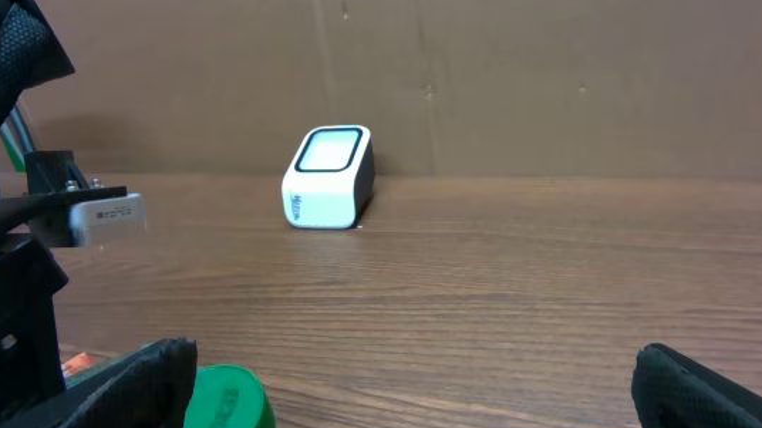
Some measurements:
The small white barcode scanner at (x=329, y=178), relative to the gripper: left side or right side?
Answer: Left
Report the depth value at the small white barcode scanner at (x=329, y=178).
Answer: About 20.5 inches
